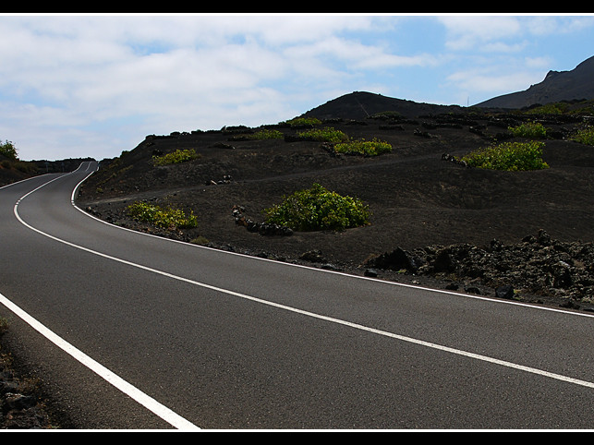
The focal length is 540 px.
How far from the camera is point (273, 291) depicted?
376 inches

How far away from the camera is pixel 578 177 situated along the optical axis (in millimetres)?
25725

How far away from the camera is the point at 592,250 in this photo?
1348cm

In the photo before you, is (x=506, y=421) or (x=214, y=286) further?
(x=214, y=286)

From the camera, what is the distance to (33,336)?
6.99m

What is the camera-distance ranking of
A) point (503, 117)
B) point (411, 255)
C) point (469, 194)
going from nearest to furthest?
point (411, 255)
point (469, 194)
point (503, 117)

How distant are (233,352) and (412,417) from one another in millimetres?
2439

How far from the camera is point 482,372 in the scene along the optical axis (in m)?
5.53

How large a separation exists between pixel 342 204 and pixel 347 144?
61.6ft

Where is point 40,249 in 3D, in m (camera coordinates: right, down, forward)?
(-6.74, 0.72, 14.28)

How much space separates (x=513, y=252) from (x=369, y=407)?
10.4 meters

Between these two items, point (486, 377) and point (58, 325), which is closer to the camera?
point (486, 377)

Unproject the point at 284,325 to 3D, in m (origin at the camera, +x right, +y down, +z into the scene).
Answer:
(-0.16, 1.40, 7.35)

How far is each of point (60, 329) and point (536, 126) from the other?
37609 mm

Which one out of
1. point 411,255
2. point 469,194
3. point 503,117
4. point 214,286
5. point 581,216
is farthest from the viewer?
point 503,117

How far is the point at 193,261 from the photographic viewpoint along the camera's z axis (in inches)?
501

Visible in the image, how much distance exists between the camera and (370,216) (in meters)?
19.9

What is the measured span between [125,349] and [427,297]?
5.09m

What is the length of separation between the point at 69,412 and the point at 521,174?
82.5 ft

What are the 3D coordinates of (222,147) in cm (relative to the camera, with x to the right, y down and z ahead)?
(-557, -560, 4043)

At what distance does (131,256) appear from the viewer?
1335 centimetres

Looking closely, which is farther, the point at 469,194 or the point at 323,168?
the point at 323,168

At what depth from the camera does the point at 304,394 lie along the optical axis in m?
4.98
